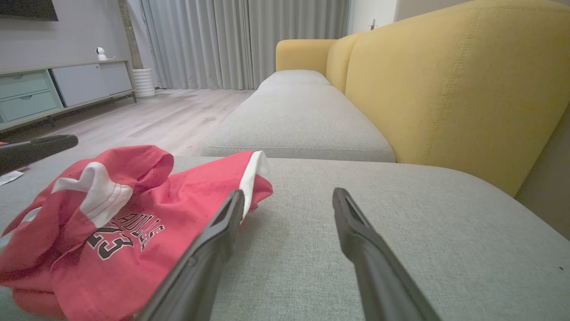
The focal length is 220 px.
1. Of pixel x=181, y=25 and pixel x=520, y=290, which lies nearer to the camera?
Pixel x=520, y=290.
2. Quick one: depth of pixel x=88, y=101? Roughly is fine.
~206cm.
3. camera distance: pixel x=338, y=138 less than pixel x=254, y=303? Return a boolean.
False
